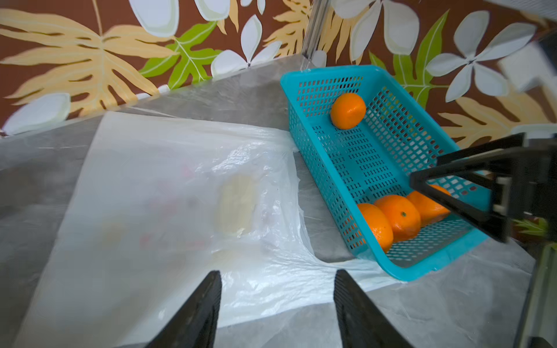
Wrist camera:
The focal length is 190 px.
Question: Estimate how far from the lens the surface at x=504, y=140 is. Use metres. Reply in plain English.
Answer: Measured from the camera, the surface at x=504, y=140 is 0.216 m away.

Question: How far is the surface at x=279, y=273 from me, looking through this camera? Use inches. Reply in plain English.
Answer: Seen from the camera, the surface at x=279, y=273 lies at a depth of 11.0 in.

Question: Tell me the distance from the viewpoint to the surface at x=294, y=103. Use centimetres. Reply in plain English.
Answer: The estimated depth of the surface at x=294, y=103 from the camera is 32.3 cm.

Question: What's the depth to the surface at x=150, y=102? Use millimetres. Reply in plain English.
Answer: The surface at x=150, y=102 has a depth from the camera of 408 mm.

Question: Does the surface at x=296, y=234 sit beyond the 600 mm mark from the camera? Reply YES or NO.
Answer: NO

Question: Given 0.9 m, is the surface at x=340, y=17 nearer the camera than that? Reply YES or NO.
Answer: YES

